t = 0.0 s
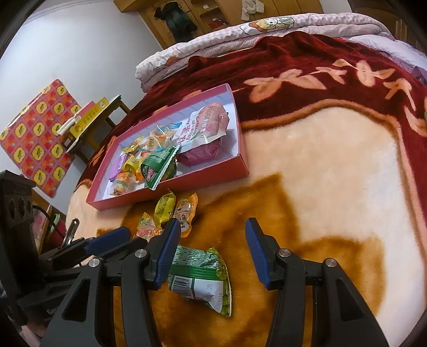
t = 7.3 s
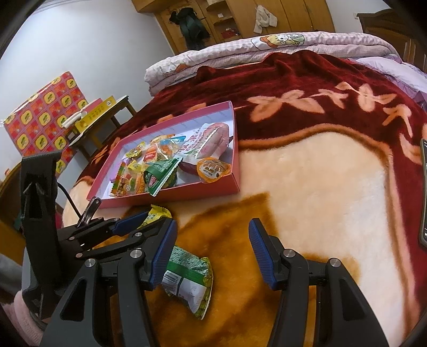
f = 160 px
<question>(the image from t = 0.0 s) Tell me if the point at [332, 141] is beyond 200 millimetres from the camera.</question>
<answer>No.</answer>
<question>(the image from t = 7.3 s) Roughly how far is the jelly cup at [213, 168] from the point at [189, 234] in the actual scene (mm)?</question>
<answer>74</answer>
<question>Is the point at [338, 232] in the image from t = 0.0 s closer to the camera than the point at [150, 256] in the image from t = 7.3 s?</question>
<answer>No.</answer>
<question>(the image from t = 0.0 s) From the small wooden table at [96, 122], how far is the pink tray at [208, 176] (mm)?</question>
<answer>1330</answer>
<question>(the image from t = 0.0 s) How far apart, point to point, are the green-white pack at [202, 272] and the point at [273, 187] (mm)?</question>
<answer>96</answer>
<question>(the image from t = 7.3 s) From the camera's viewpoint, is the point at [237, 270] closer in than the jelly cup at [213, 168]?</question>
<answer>Yes.</answer>
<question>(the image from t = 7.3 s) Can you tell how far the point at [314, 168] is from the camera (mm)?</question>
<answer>161</answer>
